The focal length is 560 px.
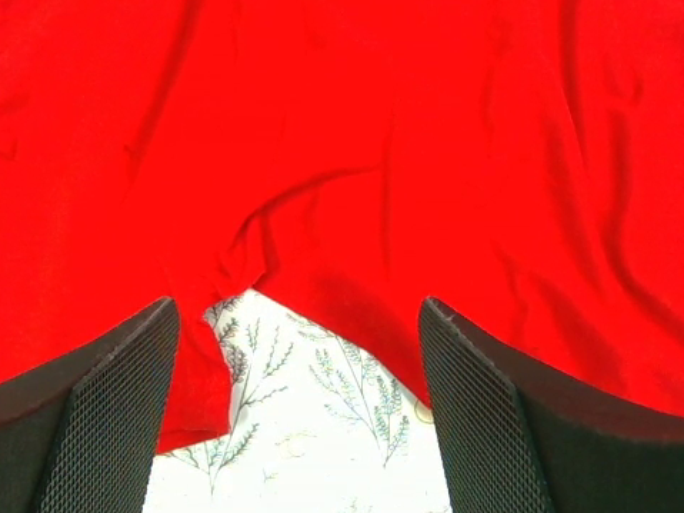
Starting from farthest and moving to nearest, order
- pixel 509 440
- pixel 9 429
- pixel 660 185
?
pixel 660 185, pixel 509 440, pixel 9 429

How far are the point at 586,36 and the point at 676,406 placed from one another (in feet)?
0.519

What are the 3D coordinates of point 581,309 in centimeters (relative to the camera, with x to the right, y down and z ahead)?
(9.8, 2.1, 23.7)

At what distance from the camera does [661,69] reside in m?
0.245

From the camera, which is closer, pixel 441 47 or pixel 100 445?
pixel 100 445

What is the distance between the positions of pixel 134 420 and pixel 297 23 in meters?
0.217

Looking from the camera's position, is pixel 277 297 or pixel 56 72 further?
pixel 56 72

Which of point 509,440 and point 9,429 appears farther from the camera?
point 509,440

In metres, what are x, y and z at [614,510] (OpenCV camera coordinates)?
(0.028, 0.026, 0.060)

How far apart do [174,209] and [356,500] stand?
155 millimetres

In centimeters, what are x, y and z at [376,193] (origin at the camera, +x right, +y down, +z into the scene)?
(1.5, -2.8, 25.4)

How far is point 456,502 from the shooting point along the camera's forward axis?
4.65 inches

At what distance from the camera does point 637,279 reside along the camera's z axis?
0.772ft

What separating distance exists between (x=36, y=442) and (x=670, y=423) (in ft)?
0.266

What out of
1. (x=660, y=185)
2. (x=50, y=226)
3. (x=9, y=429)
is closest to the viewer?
(x=9, y=429)

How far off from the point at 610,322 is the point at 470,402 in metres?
0.154

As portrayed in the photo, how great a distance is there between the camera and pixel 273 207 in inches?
10.21

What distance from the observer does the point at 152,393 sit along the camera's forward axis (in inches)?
4.82

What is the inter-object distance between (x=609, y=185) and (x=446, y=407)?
6.30 inches

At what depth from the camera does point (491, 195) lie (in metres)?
0.247

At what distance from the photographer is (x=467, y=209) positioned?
247 mm

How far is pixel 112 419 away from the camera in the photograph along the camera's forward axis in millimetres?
97

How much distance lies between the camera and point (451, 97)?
0.255 m
